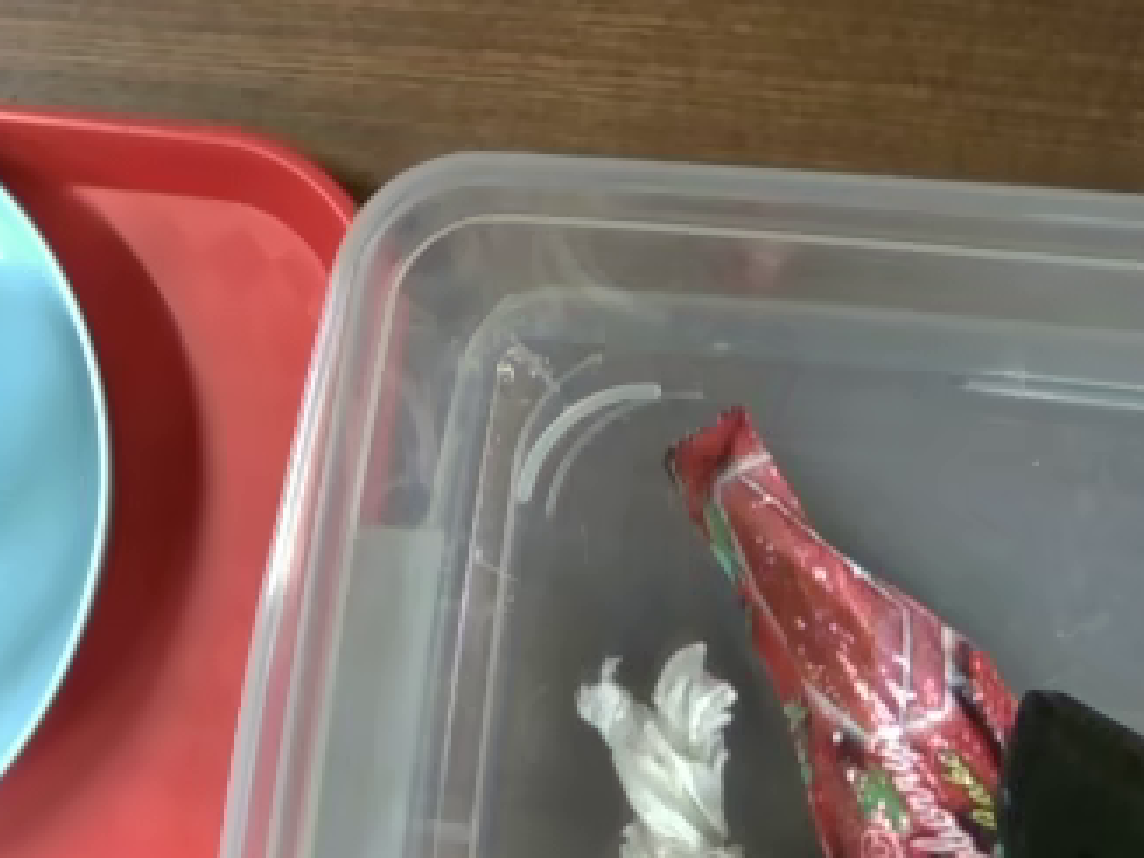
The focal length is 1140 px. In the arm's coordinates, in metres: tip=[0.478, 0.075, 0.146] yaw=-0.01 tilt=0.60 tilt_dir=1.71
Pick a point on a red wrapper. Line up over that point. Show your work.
Red wrapper: pixel (890, 684)
Going straight down, the gripper lands at: (529, 606)
Error right in the image ≈ 0.069 m
Error up in the image ≈ -0.012 m
Image right, in the arm's axes = (cos(yaw), sin(yaw)) = (cos(-0.01), sin(-0.01)) = (1.000, -0.010)
Image up, in the arm's axes = (-sin(yaw), cos(yaw)) = (0.010, 1.000)
Move = error right · image right + error up · image up = 0.069 · (1.000, -0.010) + (-0.012) · (0.010, 1.000) = (0.069, -0.013) m
Target = tip + move = (0.478, 0.075) + (0.069, -0.013) = (0.547, 0.062) m
Distance to move = √(0.069² + (-0.013)²) = 0.070 m
Already lined up (within 0.02 m)? 0.070 ≥ 0.02, so no
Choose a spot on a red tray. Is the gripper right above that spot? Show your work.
Red tray: pixel (190, 211)
Going straight down, the gripper lands at: (529, 606)
Error right in the image ≈ -0.079 m
Error up in the image ≈ 0.089 m
Image right, in the arm's axes = (cos(yaw), sin(yaw)) = (cos(-0.01), sin(-0.01)) = (1.000, -0.010)
Image up, in the arm's axes = (-sin(yaw), cos(yaw)) = (0.010, 1.000)
Move = error right · image right + error up · image up = -0.079 · (1.000, -0.010) + 0.089 · (0.010, 1.000) = (-0.078, 0.090) m
Target = tip + move = (0.478, 0.075) + (-0.078, 0.090) = (0.400, 0.165) m
Distance to move = √((-0.078)² + 0.090²) = 0.119 m
Lined up (within 0.02 m)? 0.119 ≥ 0.02, so no
